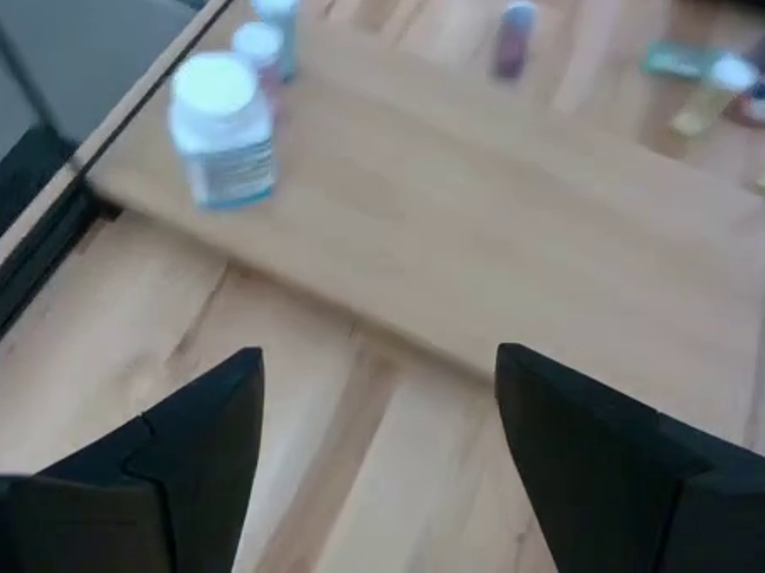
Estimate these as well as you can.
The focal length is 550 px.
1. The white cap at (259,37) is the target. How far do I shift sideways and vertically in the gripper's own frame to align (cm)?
left 5.0 centimetres, up 7.7 centimetres
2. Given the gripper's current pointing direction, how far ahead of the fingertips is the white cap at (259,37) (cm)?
roughly 23.0 centimetres
